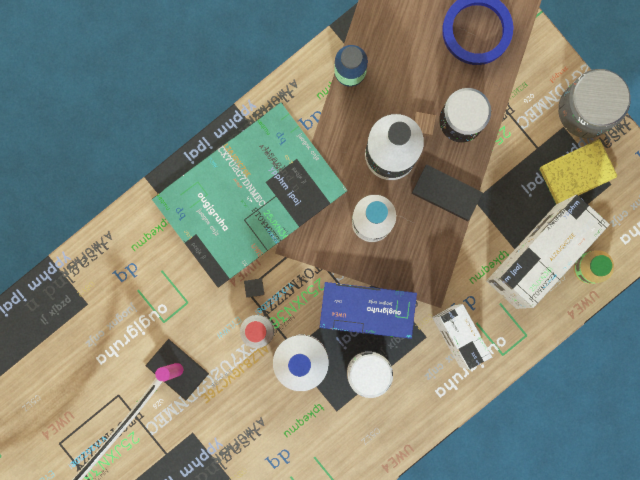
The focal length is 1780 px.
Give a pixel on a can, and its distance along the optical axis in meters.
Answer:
(465, 115), 2.507 meters

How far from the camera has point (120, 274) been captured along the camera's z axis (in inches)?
103.14

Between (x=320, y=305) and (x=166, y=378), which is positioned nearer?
(x=166, y=378)

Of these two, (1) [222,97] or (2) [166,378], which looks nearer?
(2) [166,378]

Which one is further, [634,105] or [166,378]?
[634,105]

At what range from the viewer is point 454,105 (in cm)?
250.8

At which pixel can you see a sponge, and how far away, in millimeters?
[578,171], 2589 millimeters

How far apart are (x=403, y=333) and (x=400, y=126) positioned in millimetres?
354

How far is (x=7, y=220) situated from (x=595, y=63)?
1127 mm

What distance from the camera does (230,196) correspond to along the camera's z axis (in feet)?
8.553

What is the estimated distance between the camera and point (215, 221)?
2605 millimetres

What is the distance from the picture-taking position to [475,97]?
2508 mm

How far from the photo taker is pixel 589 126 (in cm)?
250.2

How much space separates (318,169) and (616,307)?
35.20 inches

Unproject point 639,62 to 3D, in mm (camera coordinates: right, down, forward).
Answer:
(593, -329, 3298)

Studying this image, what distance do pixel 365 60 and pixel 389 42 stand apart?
0.388 ft

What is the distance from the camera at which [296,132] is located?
8.567ft

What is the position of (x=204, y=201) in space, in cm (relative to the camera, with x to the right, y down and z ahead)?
(-16.9, -5.6, 260.7)

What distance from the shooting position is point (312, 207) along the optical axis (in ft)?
8.550
